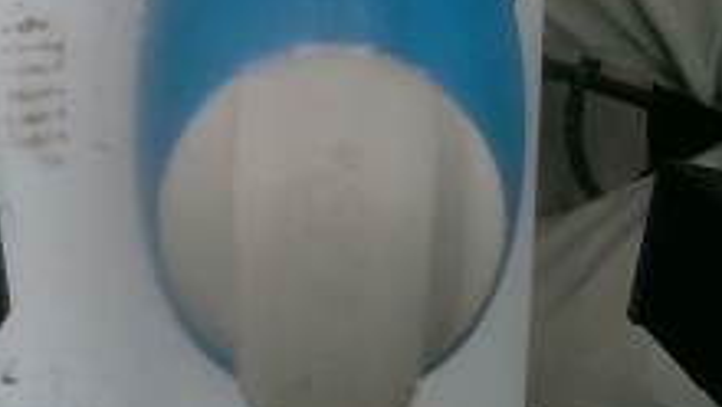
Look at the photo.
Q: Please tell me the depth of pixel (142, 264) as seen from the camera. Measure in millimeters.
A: Close to 341 millimeters.
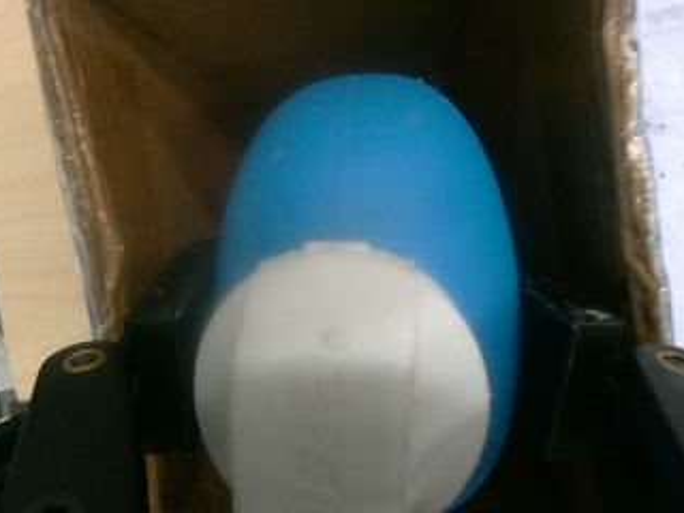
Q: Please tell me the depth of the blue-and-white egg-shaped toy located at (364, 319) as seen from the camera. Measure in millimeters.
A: Close to 60 millimeters.
